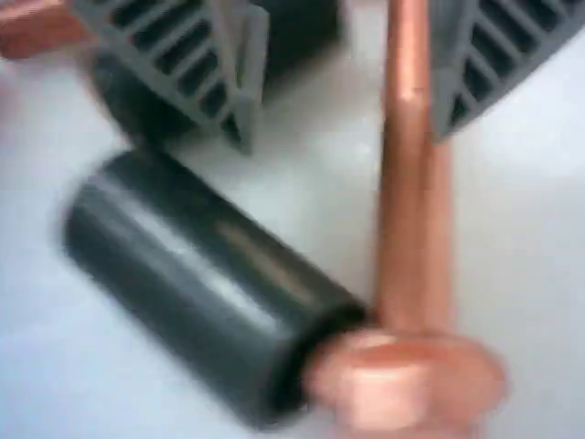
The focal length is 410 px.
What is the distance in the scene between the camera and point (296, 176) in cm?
14.1

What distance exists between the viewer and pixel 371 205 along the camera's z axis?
0.15m

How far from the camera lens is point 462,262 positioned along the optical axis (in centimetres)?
16.0
